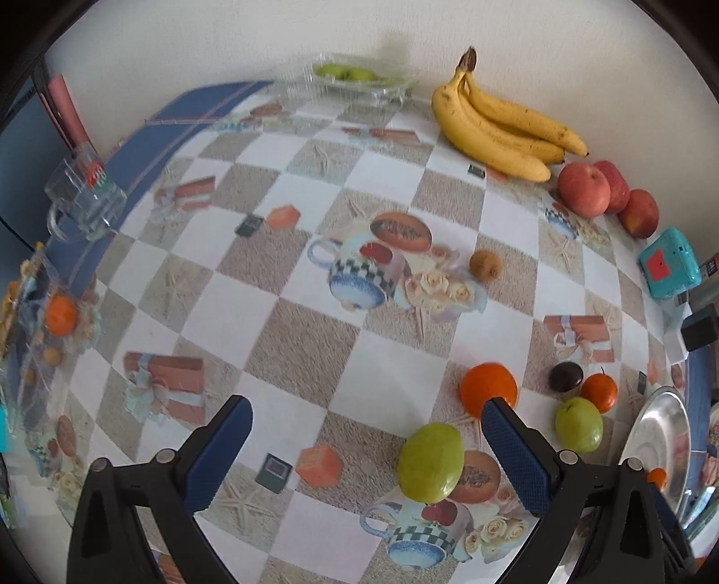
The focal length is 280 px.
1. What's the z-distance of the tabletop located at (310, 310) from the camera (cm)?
19.9 cm
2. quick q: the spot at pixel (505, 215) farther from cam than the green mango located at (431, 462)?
Yes
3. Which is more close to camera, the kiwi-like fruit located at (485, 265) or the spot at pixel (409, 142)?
The kiwi-like fruit located at (485, 265)
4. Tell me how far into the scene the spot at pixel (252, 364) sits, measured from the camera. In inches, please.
7.2 in
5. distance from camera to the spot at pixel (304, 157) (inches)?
10.0 in
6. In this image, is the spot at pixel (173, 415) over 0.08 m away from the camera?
Yes
